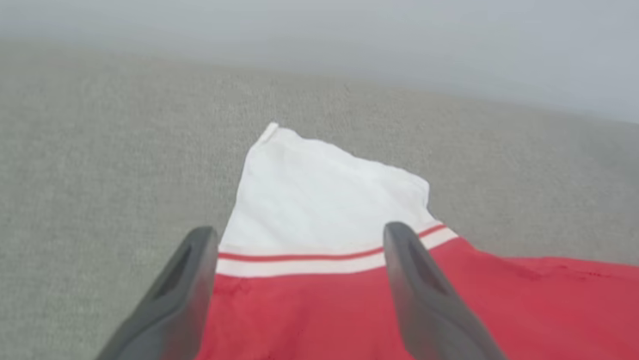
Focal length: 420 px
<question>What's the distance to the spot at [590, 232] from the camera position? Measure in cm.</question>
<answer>34.2</answer>
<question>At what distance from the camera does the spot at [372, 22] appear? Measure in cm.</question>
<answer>57.8</answer>
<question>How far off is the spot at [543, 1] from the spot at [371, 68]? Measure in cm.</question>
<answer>24.1</answer>
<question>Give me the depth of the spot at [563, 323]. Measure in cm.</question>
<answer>27.2</answer>
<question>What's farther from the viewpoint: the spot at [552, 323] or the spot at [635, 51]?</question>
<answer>spot at [635, 51]</answer>
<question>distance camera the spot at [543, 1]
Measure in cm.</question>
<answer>57.0</answer>
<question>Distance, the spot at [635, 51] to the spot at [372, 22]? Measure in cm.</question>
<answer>41.2</answer>
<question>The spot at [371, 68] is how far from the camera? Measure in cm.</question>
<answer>63.1</answer>
